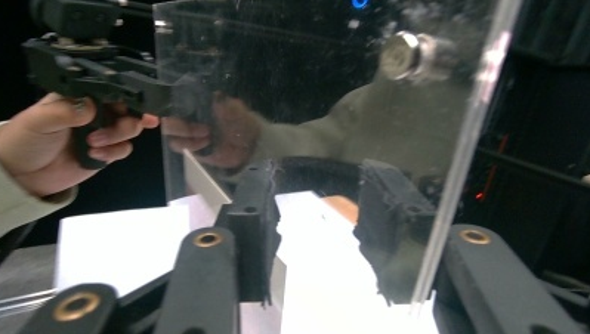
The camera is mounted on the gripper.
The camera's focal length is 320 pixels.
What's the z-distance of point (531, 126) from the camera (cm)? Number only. 162.9
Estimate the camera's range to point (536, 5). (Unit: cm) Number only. 153.7
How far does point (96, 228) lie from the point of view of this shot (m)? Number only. 0.499
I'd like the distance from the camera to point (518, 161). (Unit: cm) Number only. 103.6
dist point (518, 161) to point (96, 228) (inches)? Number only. 46.0
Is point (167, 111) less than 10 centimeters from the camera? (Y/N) N
